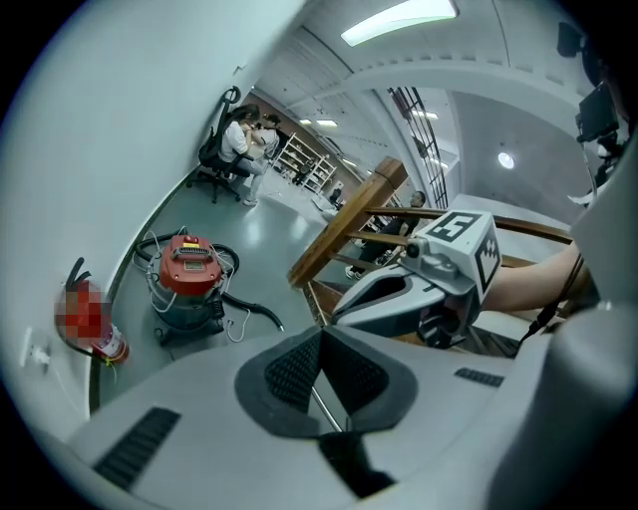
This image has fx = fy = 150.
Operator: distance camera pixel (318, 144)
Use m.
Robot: 4.19 m
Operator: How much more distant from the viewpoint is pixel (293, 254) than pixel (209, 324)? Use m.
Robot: 1.16 m
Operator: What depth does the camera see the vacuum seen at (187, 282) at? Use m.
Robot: 0.37 m
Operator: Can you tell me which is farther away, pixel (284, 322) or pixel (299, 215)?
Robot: pixel (299, 215)
